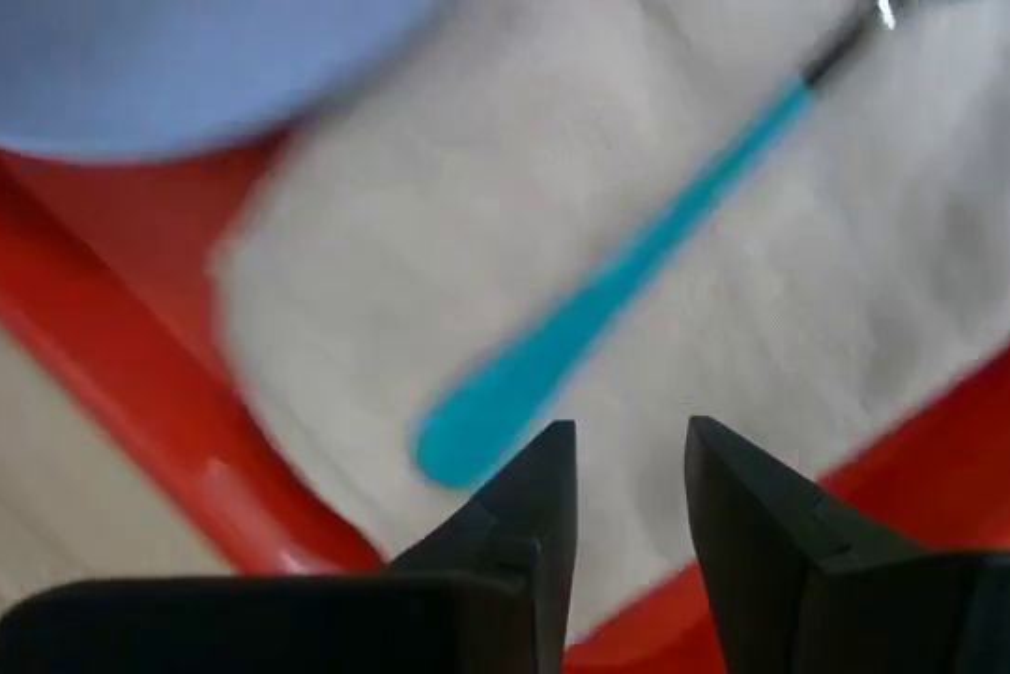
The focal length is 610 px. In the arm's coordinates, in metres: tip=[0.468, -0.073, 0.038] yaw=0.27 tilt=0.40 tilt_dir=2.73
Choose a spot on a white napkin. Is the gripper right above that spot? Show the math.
White napkin: pixel (947, 205)
Spot straight below the gripper: (654, 413)
Error right in the image ~ 0.054 m
Error up in the image ~ 0.043 m
Image right, in the arm's axes = (cos(yaw), sin(yaw)) = (cos(0.27), sin(0.27)) = (0.964, 0.267)
Image up, in the arm's axes = (-sin(yaw), cos(yaw)) = (-0.267, 0.964)
Move = error right * image right + error up * image up = 0.054 * (0.964, 0.267) + 0.043 * (-0.267, 0.964) = (0.041, 0.056) m
Target = tip + move = (0.468, -0.073) + (0.041, 0.056) = (0.509, -0.017) m
Length of the move = sqrt(0.041**2 + 0.056**2) = 0.069 m
Lined up (within 0.02 m)? 0.069 >= 0.02, so no
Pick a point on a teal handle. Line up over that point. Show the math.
Teal handle: pixel (477, 422)
Spot straight below the gripper: (654, 413)
Error right in the image ~ -0.039 m
Error up in the image ~ -0.005 m
Image right, in the arm's axes = (cos(yaw), sin(yaw)) = (cos(0.27), sin(0.27)) = (0.964, 0.267)
Image up, in the arm's axes = (-sin(yaw), cos(yaw)) = (-0.267, 0.964)
Move = error right * image right + error up * image up = -0.039 * (0.964, 0.267) + (-0.005) * (-0.267, 0.964) = (-0.036, -0.015) m
Target = tip + move = (0.468, -0.073) + (-0.036, -0.015) = (0.432, -0.088) m
Length of the move = sqrt((-0.036)**2 + (-0.015)**2) = 0.039 m
Lined up before moving (within 0.02 m)? 0.039 >= 0.02, so no
